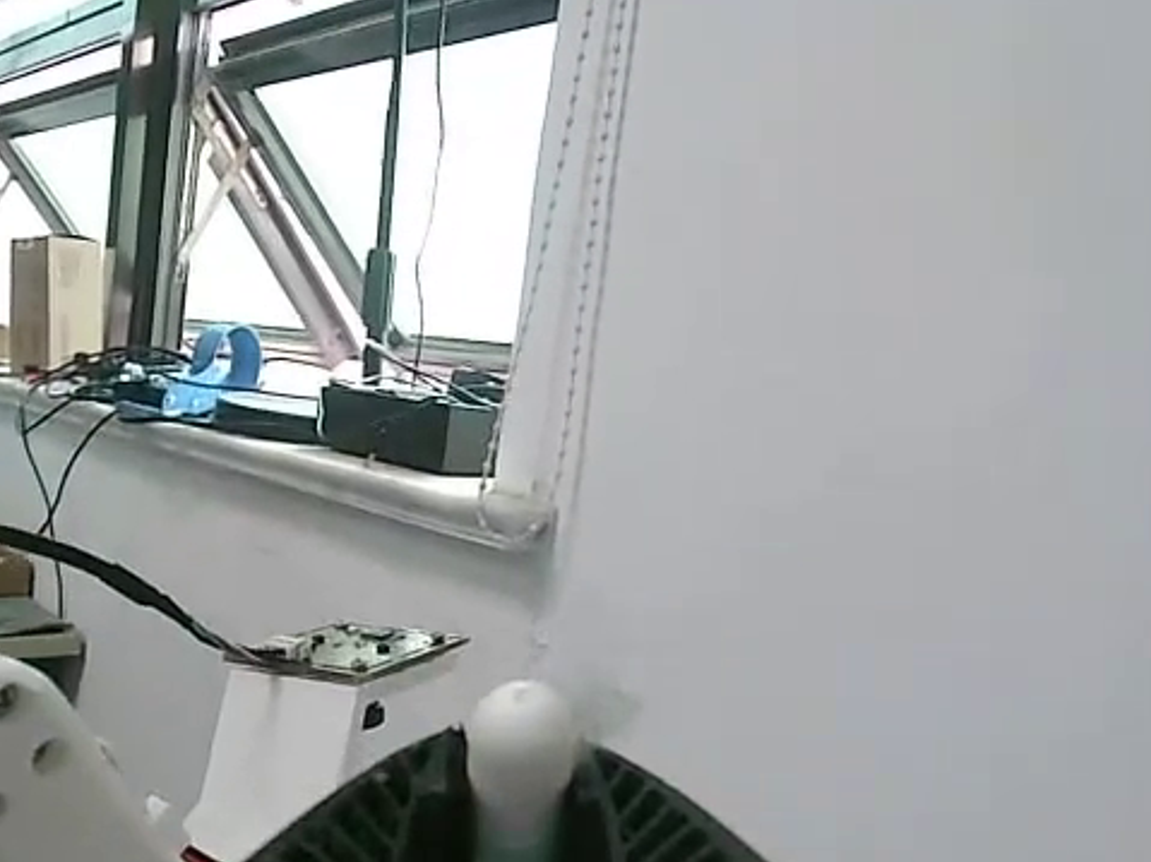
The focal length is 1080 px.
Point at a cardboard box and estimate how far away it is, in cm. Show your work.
Position in the image: (58, 303)
Edges: (56, 236), (56, 366)
Span in pixels = 366 - 236 = 130 px
Actual span: about 13.8 cm
Distance = focal length * actual span / span in pixels = 1080 * 13.8 / 130 = 114.6 cm
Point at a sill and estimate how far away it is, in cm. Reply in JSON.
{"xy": [260, 469], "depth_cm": 83.3}
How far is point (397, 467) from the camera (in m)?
0.764
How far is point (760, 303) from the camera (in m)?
0.551
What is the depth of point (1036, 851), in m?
0.462
